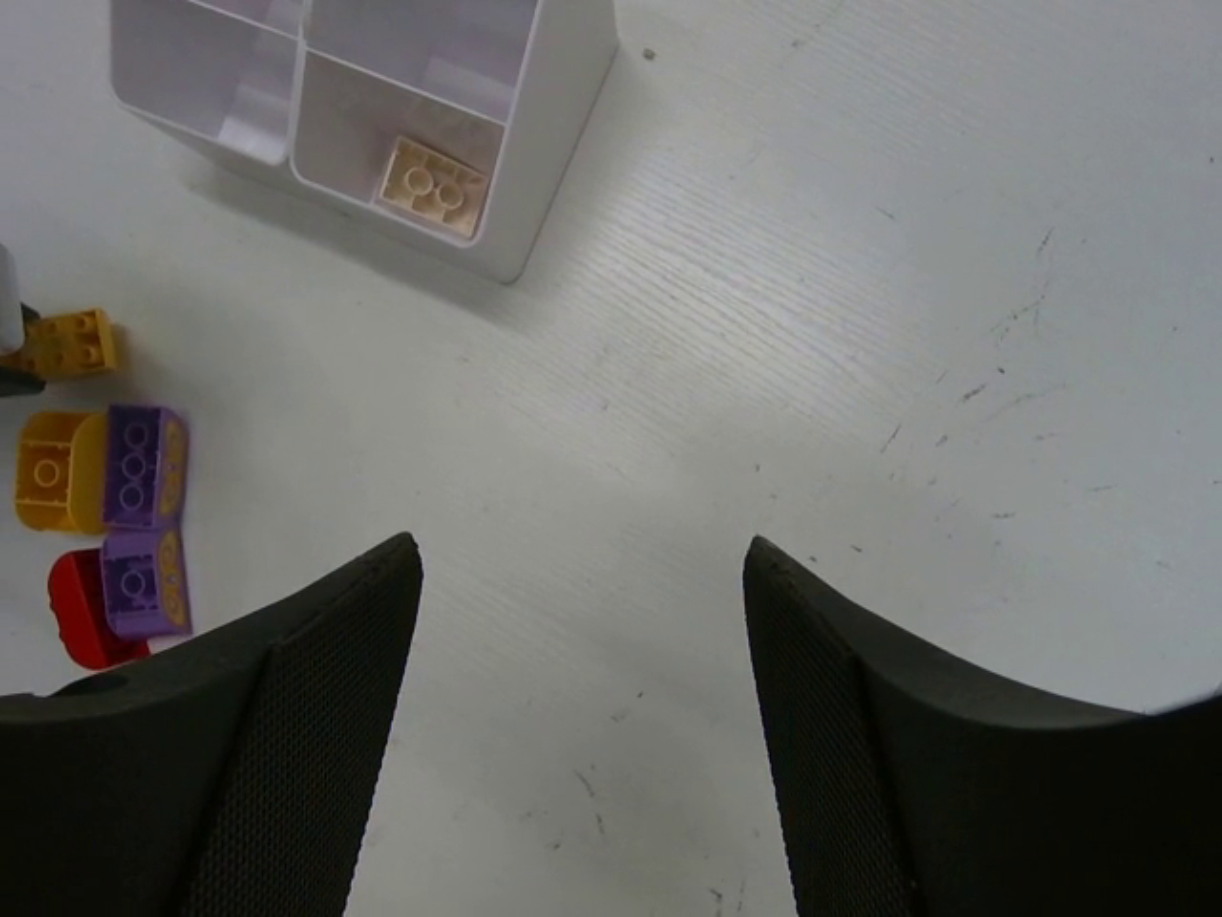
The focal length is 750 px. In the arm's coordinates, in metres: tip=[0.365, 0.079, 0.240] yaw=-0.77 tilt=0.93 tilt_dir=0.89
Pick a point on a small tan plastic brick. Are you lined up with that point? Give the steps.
Small tan plastic brick: pixel (430, 186)
Going straight down, the gripper lands at: (651, 520)
Offset right in the picture ~ -0.108 m
Offset up in the picture ~ 0.163 m
Picture right, in the arm's axes = (cos(yaw), sin(yaw)) = (cos(-0.77), sin(-0.77)) = (0.718, -0.696)
Picture up, in the arm's axes = (-sin(yaw), cos(yaw)) = (0.696, 0.718)
Move = offset right * picture right + offset up * picture up = -0.108 * (0.718, -0.696) + 0.163 * (0.696, 0.718) = (0.036, 0.192) m
Target = tip + move = (0.365, 0.079) + (0.036, 0.192) = (0.401, 0.271) m
Length of the move = sqrt(0.036**2 + 0.192**2) = 0.195 m
Lined up (within 0.02 m)? 0.195 >= 0.02, so no
